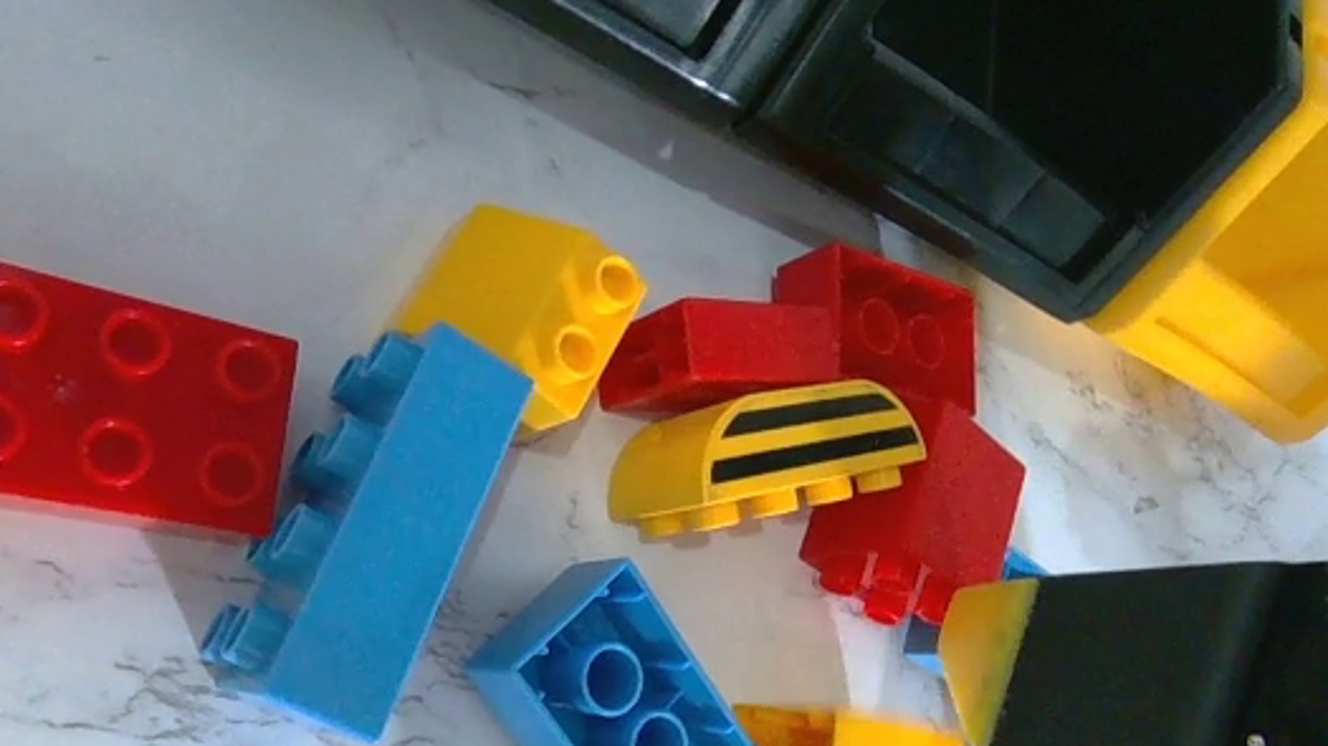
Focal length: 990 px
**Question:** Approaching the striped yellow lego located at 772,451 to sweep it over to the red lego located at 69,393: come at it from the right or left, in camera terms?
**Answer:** right

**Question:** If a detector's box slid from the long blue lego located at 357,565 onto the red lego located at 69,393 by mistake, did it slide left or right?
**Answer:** left

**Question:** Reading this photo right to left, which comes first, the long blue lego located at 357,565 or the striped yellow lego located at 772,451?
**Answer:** the striped yellow lego

